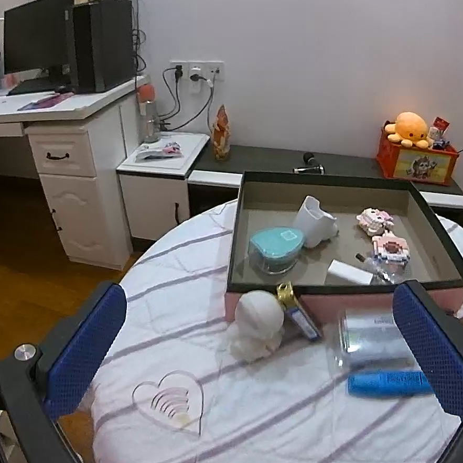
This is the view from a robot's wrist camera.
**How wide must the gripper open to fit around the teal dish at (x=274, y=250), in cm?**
~6.3 cm

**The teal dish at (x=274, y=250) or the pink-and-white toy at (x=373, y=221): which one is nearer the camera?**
the teal dish

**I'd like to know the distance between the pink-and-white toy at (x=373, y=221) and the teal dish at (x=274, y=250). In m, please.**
~0.165 m

